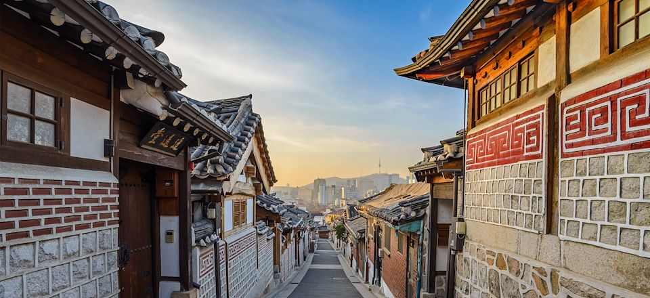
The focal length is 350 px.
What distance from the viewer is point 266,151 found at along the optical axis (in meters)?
13.3

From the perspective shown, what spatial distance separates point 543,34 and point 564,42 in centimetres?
55

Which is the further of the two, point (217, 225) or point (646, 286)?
point (217, 225)

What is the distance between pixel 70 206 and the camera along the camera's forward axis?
3.65 metres

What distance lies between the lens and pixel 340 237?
4309 centimetres

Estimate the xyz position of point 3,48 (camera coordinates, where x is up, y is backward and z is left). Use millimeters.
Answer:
(839, -2885, 2680)

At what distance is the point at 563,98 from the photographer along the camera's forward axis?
405cm

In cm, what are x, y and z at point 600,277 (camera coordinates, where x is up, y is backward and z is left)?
(-126, -340, -272)

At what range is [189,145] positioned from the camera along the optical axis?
7.11 meters

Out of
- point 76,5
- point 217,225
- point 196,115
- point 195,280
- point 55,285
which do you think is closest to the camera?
point 76,5

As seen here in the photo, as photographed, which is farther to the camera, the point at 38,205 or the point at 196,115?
the point at 196,115

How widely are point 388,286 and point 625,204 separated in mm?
13226

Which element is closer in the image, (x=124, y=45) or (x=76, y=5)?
(x=76, y=5)

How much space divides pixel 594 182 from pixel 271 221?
1541 centimetres

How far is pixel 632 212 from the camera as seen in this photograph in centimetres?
312

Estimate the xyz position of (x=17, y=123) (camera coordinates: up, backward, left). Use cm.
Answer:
(23, -308, 274)

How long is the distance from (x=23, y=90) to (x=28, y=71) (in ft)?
0.59

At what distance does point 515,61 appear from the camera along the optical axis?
5242mm

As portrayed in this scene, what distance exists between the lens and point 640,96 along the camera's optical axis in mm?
3047

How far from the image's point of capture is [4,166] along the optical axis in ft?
9.60

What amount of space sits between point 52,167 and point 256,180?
33.4 feet

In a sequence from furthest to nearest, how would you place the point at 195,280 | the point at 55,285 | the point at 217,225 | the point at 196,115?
1. the point at 217,225
2. the point at 195,280
3. the point at 196,115
4. the point at 55,285

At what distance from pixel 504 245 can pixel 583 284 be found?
1.72m
